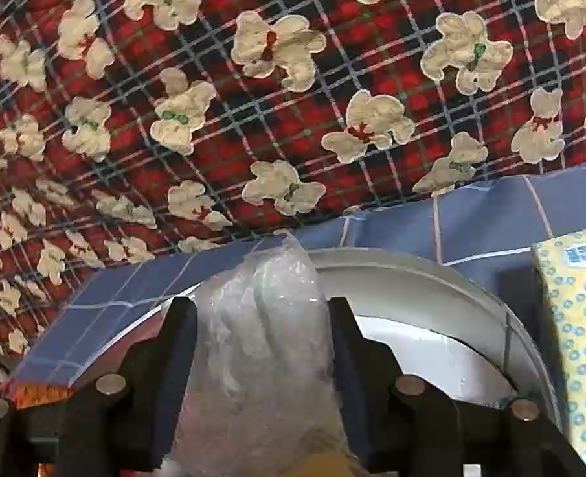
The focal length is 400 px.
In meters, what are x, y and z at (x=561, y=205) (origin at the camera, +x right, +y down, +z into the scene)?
(0.214, -0.021, 0.264)

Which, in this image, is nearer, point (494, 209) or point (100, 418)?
point (100, 418)

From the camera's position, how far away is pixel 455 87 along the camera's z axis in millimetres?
278

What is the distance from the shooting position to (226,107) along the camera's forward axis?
0.32 metres

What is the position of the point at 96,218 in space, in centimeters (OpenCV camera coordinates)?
(-24.7, -2.3, 45.8)

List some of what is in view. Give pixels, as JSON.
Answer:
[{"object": "crumpled clear plastic bag", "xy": [259, 369]}]

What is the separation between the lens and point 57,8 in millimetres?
270

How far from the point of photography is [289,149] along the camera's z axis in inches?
13.13

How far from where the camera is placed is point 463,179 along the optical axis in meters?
0.33

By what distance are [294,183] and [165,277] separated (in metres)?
0.18

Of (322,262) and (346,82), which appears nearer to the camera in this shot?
(322,262)

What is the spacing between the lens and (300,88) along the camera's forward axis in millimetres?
296

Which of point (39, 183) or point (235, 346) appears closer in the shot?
point (235, 346)

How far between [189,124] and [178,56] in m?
0.06

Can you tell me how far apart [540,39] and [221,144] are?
28.7 cm

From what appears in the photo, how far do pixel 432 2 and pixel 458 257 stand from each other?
18.8 cm

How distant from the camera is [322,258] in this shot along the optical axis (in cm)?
24.5

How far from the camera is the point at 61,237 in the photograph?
1.685 ft
